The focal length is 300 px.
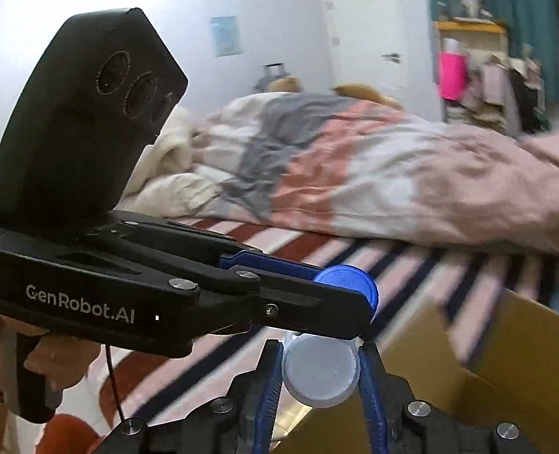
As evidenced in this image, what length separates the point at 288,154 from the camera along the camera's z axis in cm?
68.4

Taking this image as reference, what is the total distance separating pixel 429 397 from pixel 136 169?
849 mm

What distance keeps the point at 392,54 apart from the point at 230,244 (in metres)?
3.262

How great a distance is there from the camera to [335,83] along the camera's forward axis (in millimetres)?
3247

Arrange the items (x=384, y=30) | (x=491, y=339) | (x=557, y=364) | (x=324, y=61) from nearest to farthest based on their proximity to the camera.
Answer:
(x=557, y=364) < (x=491, y=339) < (x=384, y=30) < (x=324, y=61)

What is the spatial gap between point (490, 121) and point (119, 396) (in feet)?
9.106

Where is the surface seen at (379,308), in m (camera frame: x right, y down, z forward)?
(0.137, 0.109, 0.388)

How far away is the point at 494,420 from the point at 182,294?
234mm

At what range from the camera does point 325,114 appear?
729mm

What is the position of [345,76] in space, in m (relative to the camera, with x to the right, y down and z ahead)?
(0.690, -1.764, 3.137)

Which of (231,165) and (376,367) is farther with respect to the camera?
(231,165)

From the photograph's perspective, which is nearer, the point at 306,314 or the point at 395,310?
the point at 306,314

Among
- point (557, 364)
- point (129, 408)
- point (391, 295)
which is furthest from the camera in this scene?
point (391, 295)

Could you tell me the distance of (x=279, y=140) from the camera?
0.770 m

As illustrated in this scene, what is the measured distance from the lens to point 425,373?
15.4cm

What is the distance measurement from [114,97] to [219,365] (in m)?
0.345

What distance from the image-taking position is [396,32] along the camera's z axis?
244.5 centimetres

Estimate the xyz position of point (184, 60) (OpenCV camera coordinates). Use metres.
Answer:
(-0.816, -1.408, 2.178)

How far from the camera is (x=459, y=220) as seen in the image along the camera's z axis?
41.1 centimetres

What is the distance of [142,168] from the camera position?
788 millimetres

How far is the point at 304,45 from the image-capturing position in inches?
111.87

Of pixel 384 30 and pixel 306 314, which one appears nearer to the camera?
pixel 306 314

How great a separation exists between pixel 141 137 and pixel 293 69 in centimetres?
317.2
